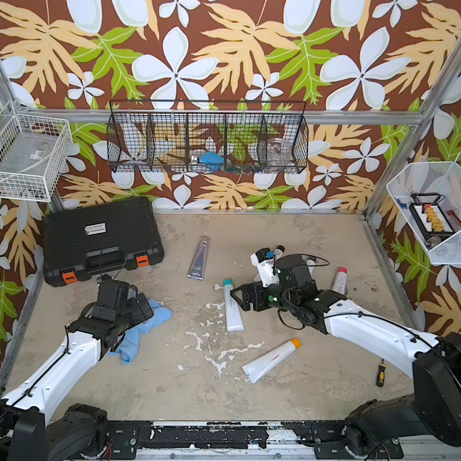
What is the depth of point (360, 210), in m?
1.272
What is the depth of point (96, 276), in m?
1.043
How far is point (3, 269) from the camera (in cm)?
91.0
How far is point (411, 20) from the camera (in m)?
0.778
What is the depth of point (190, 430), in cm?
77.7
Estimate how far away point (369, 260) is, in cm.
111.8
